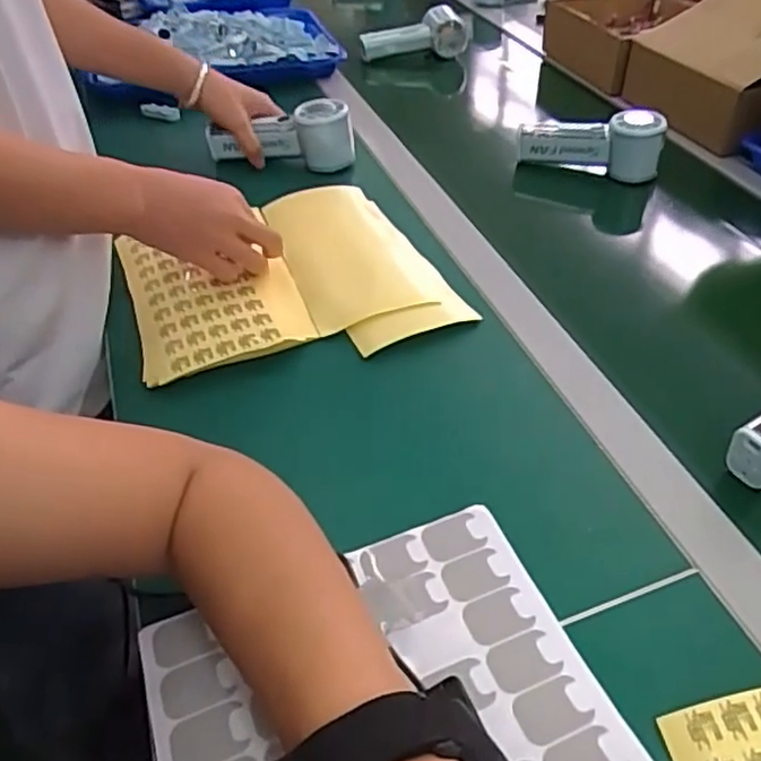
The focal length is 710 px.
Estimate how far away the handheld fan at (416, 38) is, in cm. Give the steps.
Endpoints: (360, 36), (471, 32)
True size ≈ 16.6 cm
Apparent size = √((471 − 360)² + (36 − 32)²) = 111 px
Depth = focal length × true size ÷ apparent size = 710 × 16.6 ÷ 111 = 106.2 cm
